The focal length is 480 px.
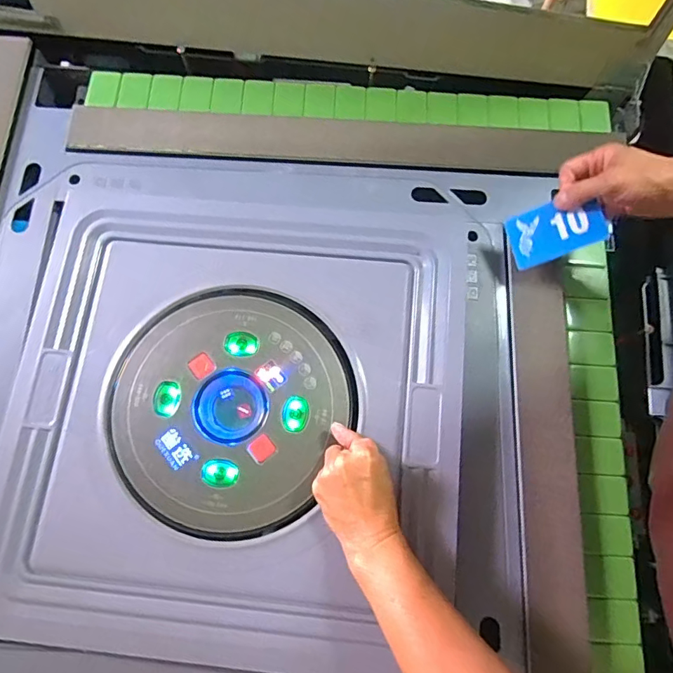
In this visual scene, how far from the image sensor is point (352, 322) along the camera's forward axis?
1.598ft

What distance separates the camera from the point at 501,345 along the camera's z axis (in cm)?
50.3

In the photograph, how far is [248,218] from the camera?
51.3cm

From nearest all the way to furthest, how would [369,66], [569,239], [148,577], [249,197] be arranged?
[148,577] → [569,239] → [249,197] → [369,66]

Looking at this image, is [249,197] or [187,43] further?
[187,43]

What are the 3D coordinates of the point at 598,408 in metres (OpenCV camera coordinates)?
(0.270, 0.074, 0.496)

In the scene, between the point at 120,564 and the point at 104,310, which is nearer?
the point at 120,564

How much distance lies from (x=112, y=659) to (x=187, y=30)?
0.670 m

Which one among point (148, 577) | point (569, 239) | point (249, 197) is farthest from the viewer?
point (249, 197)

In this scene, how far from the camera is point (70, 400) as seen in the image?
0.467 metres

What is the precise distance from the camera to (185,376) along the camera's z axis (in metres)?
0.473

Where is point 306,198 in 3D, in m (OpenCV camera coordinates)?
(-0.033, -0.151, 0.524)

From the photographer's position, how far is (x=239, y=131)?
0.538 m

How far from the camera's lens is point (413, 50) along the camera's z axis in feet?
1.890

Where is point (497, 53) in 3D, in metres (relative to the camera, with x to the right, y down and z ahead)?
(0.191, -0.335, 0.570)

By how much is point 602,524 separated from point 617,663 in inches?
4.60

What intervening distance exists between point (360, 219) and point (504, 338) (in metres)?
0.196

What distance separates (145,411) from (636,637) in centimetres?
50.1

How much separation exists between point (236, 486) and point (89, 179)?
14.62 inches

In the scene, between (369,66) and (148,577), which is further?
(369,66)

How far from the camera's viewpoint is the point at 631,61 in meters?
0.560

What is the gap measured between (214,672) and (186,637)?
0.037 meters

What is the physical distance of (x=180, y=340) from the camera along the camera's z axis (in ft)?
1.578
